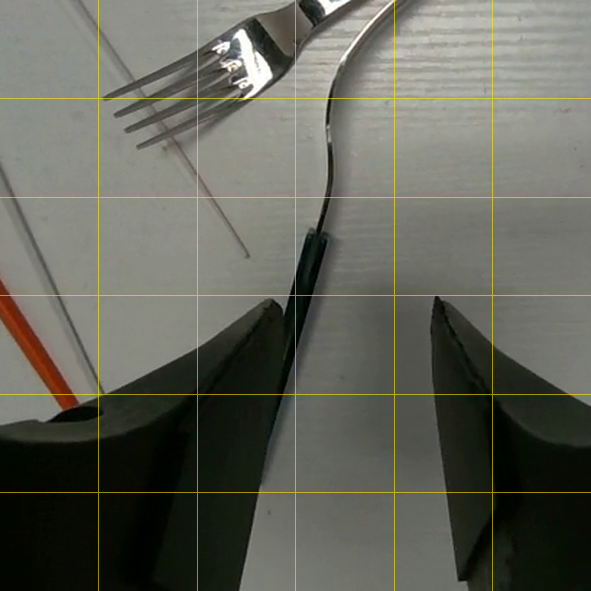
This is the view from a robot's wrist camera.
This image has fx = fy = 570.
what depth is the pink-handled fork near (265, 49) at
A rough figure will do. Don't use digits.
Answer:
Twenty centimetres
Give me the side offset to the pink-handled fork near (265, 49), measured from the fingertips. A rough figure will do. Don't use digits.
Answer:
Left: four centimetres
